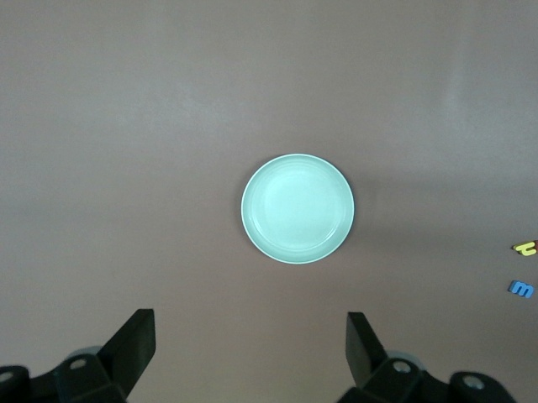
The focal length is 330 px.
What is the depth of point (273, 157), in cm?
58.8
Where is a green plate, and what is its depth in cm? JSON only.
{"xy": [298, 207], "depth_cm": 59.9}
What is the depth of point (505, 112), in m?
0.562
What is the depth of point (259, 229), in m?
0.604
